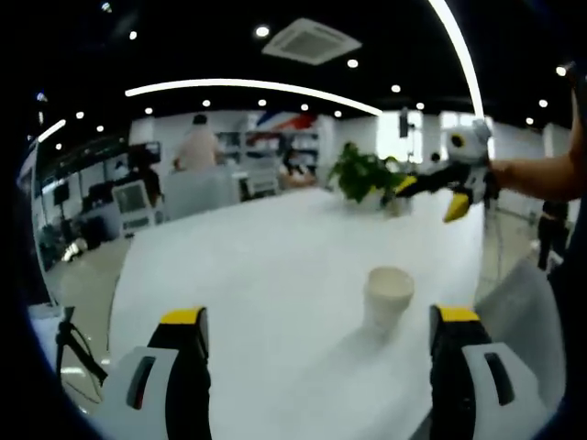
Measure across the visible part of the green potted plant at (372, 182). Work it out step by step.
True size ≈ 31.6 cm
Edge pixels: (335, 162), (394, 194)
Size in the image = √((394 − 335)² + (194 − 162)²) = 67 px
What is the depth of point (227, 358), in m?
0.232
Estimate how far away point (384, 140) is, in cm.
530.1
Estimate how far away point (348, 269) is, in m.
0.473
